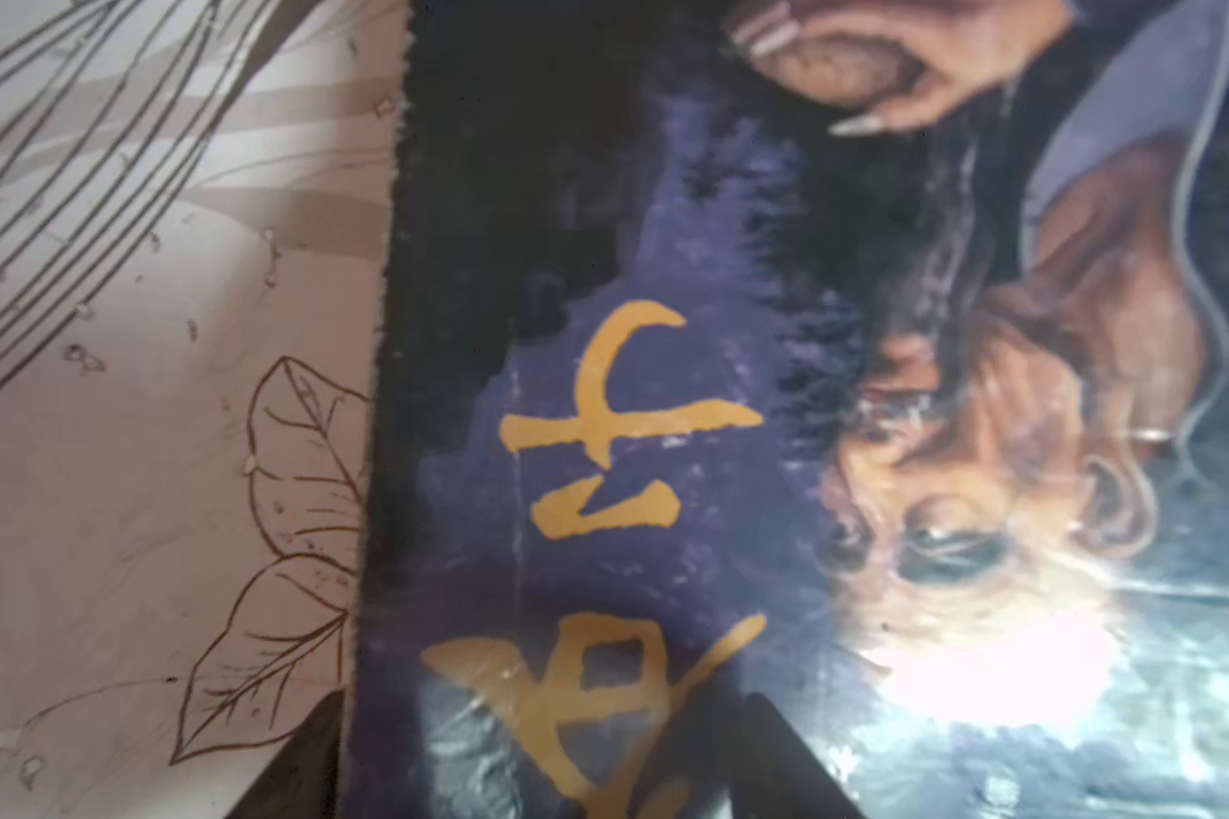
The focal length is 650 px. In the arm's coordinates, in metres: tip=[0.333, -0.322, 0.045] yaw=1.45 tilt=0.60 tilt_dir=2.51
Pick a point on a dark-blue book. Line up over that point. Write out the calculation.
Dark-blue book: at (655, 276)
Going straight down, the gripper lands at: (539, 736)
Gap right in the picture ≈ 0.011 m
Gap up in the picture ≈ 0.061 m
Picture right, in the arm's axes = (cos(yaw), sin(yaw)) = (cos(1.45), sin(1.45)) = (0.121, 0.993)
Picture up, in the arm's axes = (-sin(yaw), cos(yaw)) = (-0.993, 0.121)
Move = gap right · picture right + gap up · picture up = 0.011 · (0.121, 0.993) + 0.061 · (-0.993, 0.121) = (-0.059, 0.018) m
Target = tip + move = (0.333, -0.322) + (-0.059, 0.018) = (0.274, -0.304) m
Distance to move = √((-0.059)² + 0.018²) = 0.062 m
Lined up already (within 0.02 m)? 0.062 ≥ 0.02, so no
